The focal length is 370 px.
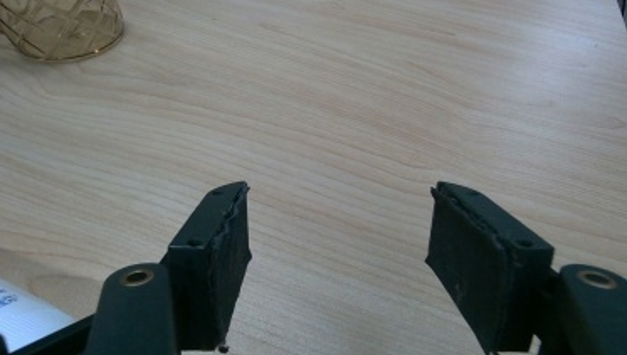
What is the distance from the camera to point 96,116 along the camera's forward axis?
0.673 feet

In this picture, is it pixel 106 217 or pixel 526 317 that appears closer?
pixel 526 317

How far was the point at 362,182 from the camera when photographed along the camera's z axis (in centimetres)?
18.7

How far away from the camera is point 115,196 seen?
0.562 feet

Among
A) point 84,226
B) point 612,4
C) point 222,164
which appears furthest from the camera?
point 612,4

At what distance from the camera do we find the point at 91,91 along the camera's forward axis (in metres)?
0.219

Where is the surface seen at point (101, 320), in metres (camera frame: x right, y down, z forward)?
(-0.033, 0.022, 0.056)

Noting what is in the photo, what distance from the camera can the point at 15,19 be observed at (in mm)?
217

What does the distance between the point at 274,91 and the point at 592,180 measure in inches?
7.35

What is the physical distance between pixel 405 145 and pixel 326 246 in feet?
0.264

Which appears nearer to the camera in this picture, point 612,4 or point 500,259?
point 500,259

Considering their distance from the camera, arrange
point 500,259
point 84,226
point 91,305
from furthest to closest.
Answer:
point 84,226 > point 91,305 > point 500,259

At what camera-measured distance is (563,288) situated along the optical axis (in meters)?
0.064

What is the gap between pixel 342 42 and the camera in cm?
27.3

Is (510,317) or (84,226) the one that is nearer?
(510,317)

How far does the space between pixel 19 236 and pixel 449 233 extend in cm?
17.3

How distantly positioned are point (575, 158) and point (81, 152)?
0.271m

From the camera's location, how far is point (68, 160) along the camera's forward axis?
0.183m

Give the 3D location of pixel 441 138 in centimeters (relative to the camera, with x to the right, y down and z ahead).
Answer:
(7.4, -2.2, 21.2)

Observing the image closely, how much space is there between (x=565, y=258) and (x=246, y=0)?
28.9 cm

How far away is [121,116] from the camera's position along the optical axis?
0.207 metres

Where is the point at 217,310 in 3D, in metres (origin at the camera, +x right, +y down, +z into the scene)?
(-0.020, 0.027, 0.074)

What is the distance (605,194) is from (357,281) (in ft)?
0.480
